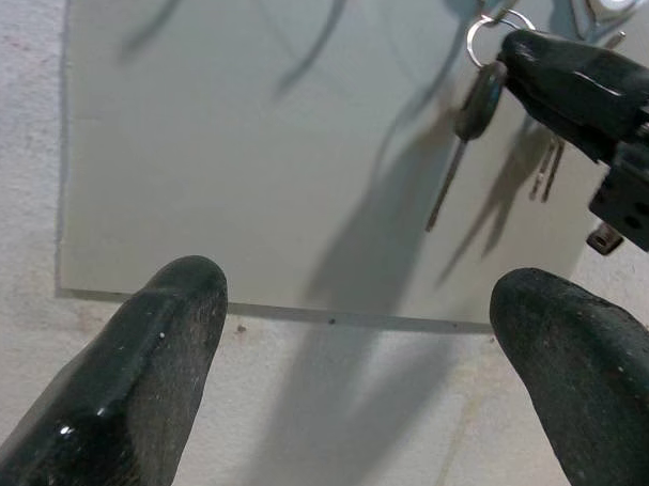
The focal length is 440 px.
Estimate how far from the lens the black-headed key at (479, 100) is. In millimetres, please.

It's about 191 millimetres away.

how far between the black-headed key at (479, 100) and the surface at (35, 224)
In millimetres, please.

Close to 205 millimetres.

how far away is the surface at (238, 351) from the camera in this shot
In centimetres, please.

Depth: 24.6 centimetres.

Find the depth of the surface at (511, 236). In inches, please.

About 9.9 inches.

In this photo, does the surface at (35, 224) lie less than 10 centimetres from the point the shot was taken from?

No

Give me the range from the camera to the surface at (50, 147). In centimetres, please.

It's roughly 18.5 centimetres from the lens.

